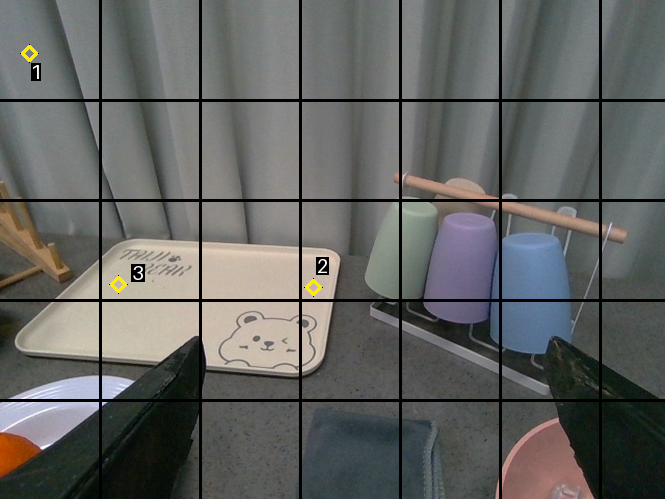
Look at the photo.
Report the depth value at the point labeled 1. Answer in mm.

570 mm

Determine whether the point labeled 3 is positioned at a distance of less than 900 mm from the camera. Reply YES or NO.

YES

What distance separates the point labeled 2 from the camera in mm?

604 mm

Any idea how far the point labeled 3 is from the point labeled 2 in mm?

295 mm

